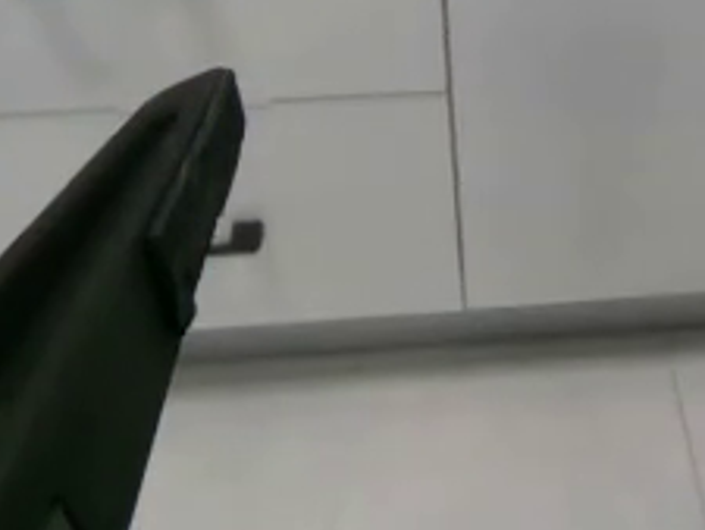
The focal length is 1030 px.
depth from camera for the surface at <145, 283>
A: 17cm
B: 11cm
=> B
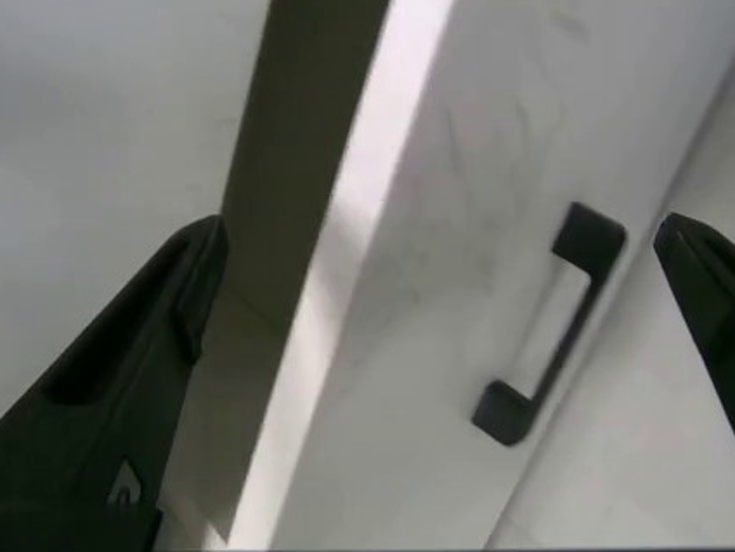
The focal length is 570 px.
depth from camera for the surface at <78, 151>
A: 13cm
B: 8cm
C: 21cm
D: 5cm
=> A
